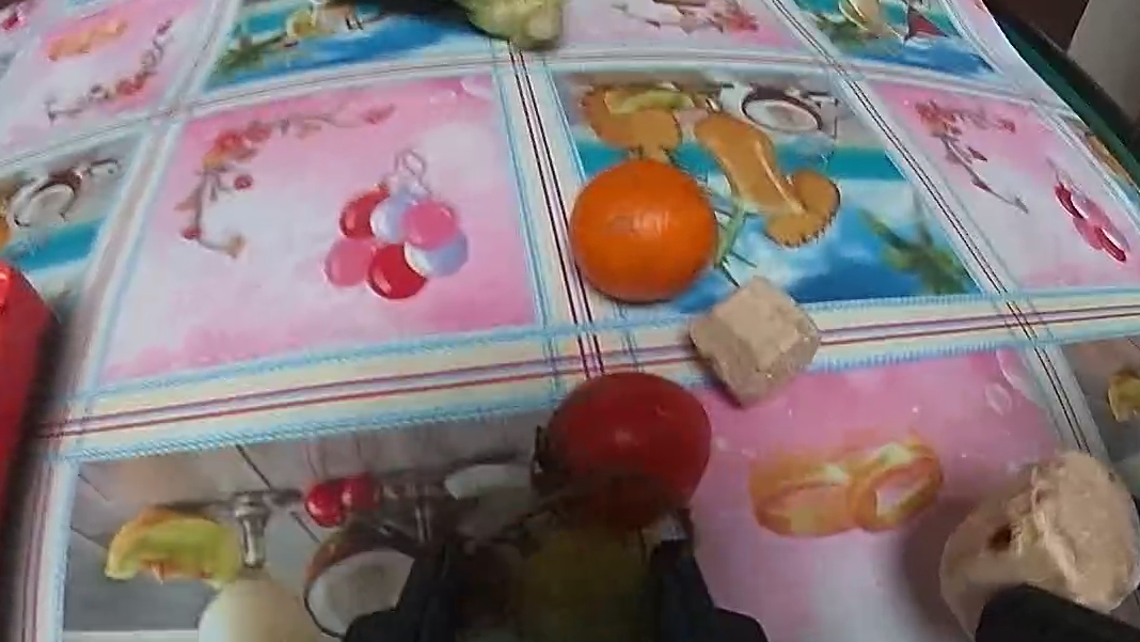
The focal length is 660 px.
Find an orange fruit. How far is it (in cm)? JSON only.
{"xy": [640, 220], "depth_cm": 14.4}
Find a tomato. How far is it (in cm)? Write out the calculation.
Location: (634, 437)
Edges: (555, 413), (697, 485)
Size in the image = √((697 - 555)² + (485 - 413)²) = 159 px
True size ≈ 2.9 cm
Distance from the camera = focal length · true size / size in the image = 660 · 2.9 / 159 = 12.0 cm
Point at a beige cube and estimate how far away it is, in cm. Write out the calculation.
Location: (753, 341)
Edges: (728, 298), (786, 380)
Size in the image = √((786 - 728)² + (380 - 298)²) = 100 px
True size ≈ 2.2 cm
Distance from the camera = focal length · true size / size in the image = 660 · 2.2 / 100 = 14.5 cm
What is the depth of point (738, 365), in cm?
13.7
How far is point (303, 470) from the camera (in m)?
0.137
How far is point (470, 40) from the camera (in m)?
0.242
